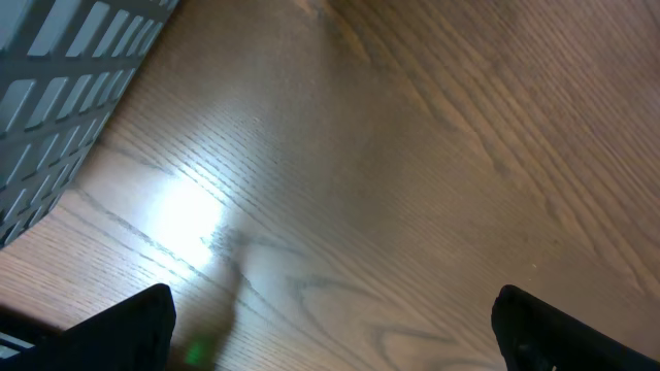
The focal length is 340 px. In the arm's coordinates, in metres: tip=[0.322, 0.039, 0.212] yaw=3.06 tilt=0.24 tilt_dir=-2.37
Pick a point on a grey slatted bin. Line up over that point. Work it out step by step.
Grey slatted bin: at (76, 42)
Where the gripper would land: (293, 156)
Offset right in the picture ~ -0.101 m
Offset up in the picture ~ 0.078 m
Picture right, in the arm's axes = (cos(yaw), sin(yaw)) = (cos(3.06), sin(3.06)) = (-0.997, 0.082)
Picture up, in the arm's axes = (-sin(yaw), cos(yaw)) = (-0.082, -0.997)
Move = offset right * picture right + offset up * picture up = -0.101 * (-0.997, 0.082) + 0.078 * (-0.082, -0.997) = (0.094, -0.086) m
Goal = tip + move = (0.322, 0.039) + (0.094, -0.086) = (0.416, -0.047) m
Length of the move = sqrt(0.094**2 + (-0.086)**2) = 0.127 m
Lined up before moving (within 0.02 m)? 0.127 >= 0.02, so no
